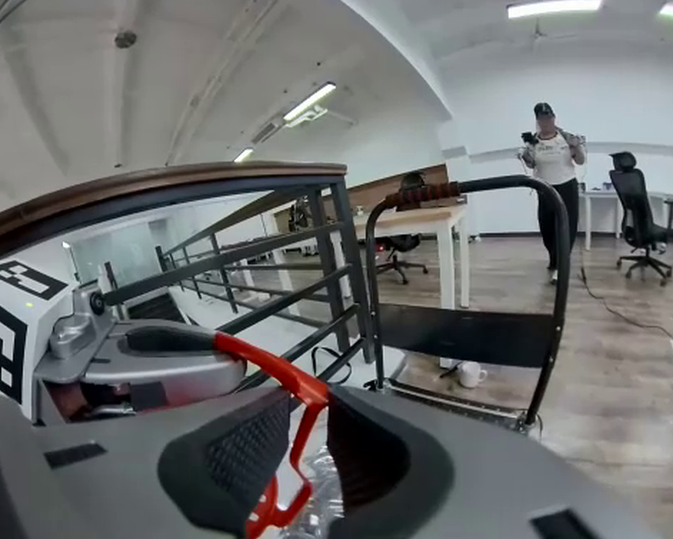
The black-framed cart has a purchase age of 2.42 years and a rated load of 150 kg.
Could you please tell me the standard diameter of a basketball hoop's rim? A standard basketball rim has an inside diameter of 18 inches, or about 46 centimetres.
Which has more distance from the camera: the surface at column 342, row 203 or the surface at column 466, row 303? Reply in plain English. The surface at column 466, row 303, I'd say.
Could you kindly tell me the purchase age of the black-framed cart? The purchase age of the black-framed cart is 2.42 years.
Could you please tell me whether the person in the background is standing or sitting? The person in the background is standing.
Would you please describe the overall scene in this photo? The photo shows a bright indoor room with white walls, a wood-look floor, desks and black office chairs. A gripper in the foreground is holding a red and black object, with a dark railing and a black-framed cart just beyond it. A person in a white top, dark trousers and a cap is on the right side of the room.
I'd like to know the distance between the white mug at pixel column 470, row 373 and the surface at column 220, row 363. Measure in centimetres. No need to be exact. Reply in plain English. Close to 108 centimeters.
